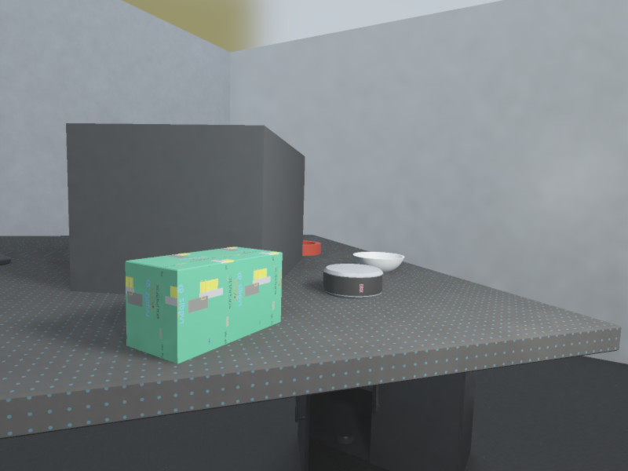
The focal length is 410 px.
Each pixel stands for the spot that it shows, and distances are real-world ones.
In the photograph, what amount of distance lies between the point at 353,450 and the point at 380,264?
1275mm

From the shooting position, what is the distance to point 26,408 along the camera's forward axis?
27.0 centimetres

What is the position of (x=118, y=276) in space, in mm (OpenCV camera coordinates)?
(-257, 54, 535)

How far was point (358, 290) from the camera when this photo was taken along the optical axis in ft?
1.774

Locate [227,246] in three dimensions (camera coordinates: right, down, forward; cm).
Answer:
(-11.0, 1.4, 51.5)

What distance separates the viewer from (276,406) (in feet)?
6.706

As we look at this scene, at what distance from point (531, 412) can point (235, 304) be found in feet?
7.258

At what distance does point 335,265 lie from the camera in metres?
0.598

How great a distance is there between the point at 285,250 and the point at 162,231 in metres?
0.214

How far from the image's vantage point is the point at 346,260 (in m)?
0.881

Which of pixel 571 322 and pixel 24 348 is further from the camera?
pixel 571 322

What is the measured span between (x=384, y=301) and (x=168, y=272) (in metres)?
0.305

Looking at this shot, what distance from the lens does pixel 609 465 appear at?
5.422ft

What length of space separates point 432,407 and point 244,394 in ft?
4.446

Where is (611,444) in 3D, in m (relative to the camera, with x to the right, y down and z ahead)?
(1.314, 0.925, 1.799)

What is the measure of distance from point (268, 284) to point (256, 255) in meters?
0.034

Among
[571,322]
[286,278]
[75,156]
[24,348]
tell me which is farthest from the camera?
[286,278]

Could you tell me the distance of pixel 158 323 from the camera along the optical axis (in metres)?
0.331

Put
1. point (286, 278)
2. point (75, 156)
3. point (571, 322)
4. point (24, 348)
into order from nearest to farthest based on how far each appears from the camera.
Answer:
point (24, 348)
point (571, 322)
point (75, 156)
point (286, 278)

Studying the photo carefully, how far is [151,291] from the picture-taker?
333 millimetres

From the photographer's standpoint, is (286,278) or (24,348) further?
(286,278)

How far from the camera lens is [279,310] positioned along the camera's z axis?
43.2cm

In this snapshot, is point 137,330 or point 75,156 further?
point 75,156
